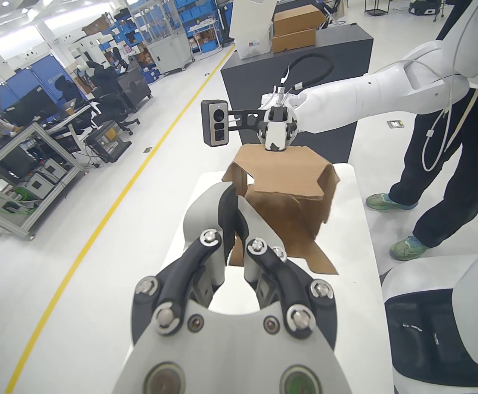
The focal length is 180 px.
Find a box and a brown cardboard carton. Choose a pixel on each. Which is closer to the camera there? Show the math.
Box: pixel (307, 16), depth ≈ 74.8 cm
Brown cardboard carton: pixel (292, 190), depth ≈ 12.4 cm
Compare the depths: 12.4 < 74.8
Answer: brown cardboard carton
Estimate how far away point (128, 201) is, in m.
1.921
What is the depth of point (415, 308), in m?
0.610
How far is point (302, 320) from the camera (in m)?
0.061
